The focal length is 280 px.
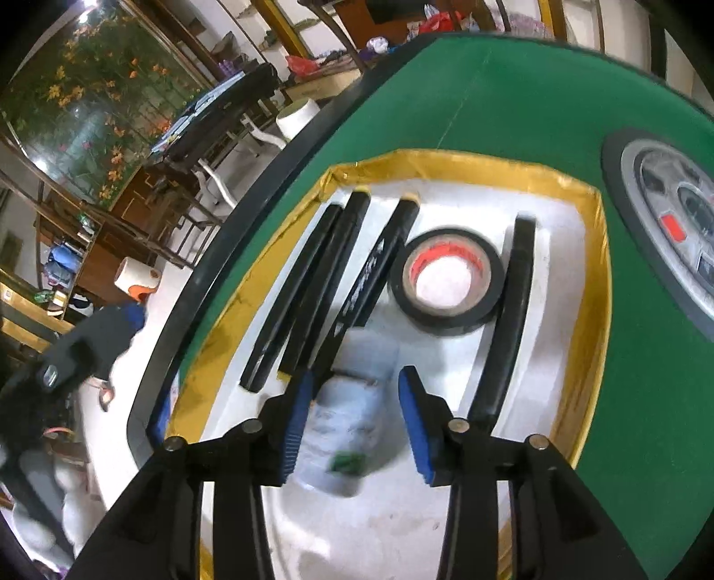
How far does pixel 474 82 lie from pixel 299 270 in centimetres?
30.7

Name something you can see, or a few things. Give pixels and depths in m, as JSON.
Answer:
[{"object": "white bottle", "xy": [348, 437], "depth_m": 0.109}, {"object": "tape roll", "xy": [487, 295], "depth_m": 0.119}]

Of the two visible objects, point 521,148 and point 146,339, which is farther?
point 146,339

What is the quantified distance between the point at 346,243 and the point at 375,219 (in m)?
0.03

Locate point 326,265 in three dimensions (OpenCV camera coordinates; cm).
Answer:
(-1.7, -2.2, 16.5)

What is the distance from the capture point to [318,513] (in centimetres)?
11.6

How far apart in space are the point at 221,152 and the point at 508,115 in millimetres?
1915

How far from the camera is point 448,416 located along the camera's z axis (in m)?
0.08

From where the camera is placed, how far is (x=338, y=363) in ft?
0.42

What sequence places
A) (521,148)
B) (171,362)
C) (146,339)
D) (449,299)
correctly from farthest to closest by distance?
(146,339) → (171,362) → (521,148) → (449,299)

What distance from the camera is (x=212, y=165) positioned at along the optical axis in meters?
1.44

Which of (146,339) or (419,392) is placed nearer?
(419,392)

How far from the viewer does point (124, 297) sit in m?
1.84

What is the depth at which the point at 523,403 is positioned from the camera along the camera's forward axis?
10.1 cm

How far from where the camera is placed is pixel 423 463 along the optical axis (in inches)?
2.84

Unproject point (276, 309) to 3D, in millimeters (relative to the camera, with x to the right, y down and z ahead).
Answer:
(-49, 5, 168)

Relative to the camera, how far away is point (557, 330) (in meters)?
0.10

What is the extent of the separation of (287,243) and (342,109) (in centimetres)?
24.3
